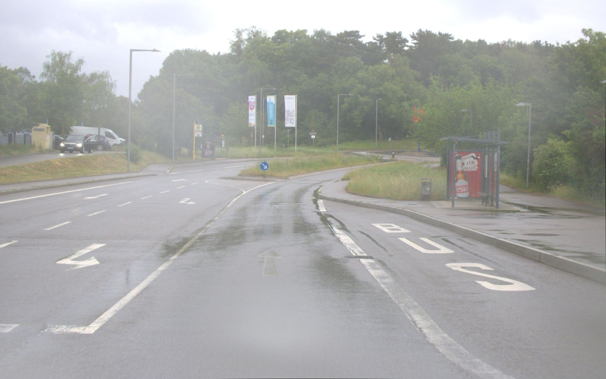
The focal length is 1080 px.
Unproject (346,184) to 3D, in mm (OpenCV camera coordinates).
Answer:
(2032, -50, 48281)

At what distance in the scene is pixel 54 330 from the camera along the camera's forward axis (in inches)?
359

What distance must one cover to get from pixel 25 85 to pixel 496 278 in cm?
6804

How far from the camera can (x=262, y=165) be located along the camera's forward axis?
77503 mm

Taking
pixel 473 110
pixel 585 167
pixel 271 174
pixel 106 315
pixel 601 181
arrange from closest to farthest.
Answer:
pixel 106 315 → pixel 601 181 → pixel 585 167 → pixel 271 174 → pixel 473 110

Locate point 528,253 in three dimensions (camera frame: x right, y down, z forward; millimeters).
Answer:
(3601, 1066, 17114)

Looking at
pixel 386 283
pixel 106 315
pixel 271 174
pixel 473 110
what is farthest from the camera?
pixel 473 110

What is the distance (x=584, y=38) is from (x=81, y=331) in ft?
179

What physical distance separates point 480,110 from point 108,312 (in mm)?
70370

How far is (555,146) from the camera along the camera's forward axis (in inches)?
2035

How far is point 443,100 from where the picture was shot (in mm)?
79188

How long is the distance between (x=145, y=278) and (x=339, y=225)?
36.8 ft

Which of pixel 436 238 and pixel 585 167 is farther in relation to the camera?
pixel 585 167

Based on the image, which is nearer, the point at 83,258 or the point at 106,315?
the point at 106,315

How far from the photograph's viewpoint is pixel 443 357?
8197 mm

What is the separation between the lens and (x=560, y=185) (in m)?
50.4

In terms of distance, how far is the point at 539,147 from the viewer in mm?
57430

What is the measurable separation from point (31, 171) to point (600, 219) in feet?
99.9

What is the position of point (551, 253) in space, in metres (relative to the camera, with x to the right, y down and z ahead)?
(3.93, 1.06, 16.96)

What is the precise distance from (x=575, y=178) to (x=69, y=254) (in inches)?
1453

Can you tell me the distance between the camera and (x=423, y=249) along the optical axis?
18.1 metres

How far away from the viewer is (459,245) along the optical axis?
18559 millimetres

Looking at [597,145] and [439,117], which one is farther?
[439,117]
